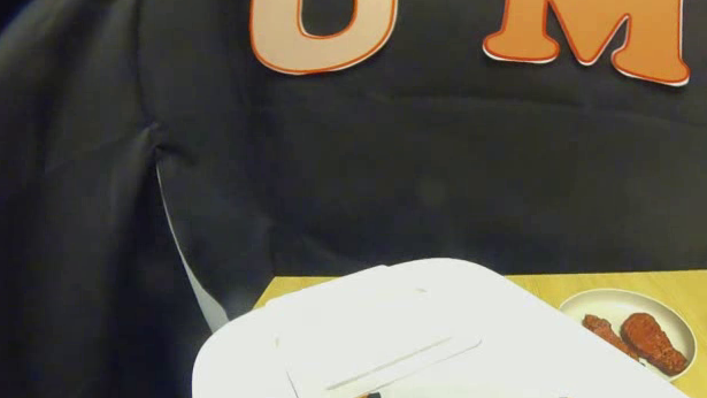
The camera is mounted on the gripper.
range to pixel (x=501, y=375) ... 156 mm
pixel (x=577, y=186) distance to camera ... 537 mm
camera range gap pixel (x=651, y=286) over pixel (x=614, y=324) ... 69 mm
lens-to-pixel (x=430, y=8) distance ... 506 mm
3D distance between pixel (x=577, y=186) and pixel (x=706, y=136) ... 282 mm
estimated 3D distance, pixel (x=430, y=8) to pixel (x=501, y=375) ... 571 mm
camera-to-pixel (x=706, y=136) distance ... 416 mm
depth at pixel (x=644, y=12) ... 386 mm
